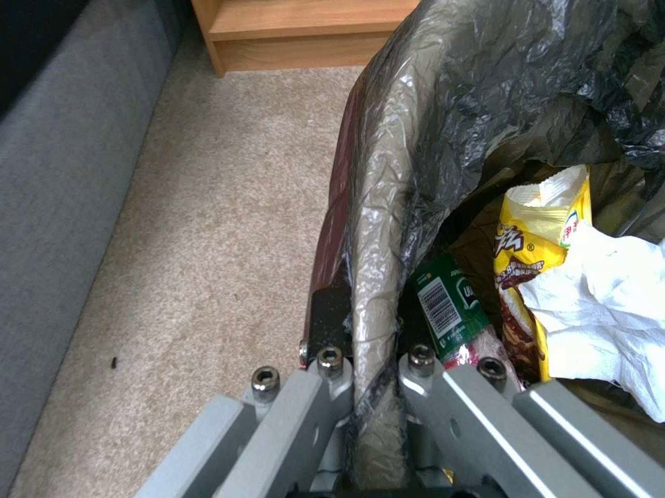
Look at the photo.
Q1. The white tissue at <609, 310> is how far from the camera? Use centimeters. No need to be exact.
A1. 19 cm

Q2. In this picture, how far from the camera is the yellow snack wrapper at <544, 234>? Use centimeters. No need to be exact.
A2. 21 cm

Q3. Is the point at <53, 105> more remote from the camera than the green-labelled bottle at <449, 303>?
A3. yes

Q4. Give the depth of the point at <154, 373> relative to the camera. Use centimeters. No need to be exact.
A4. 42 cm

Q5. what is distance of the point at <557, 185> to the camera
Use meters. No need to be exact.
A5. 0.20 m

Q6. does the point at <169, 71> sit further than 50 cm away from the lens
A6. yes

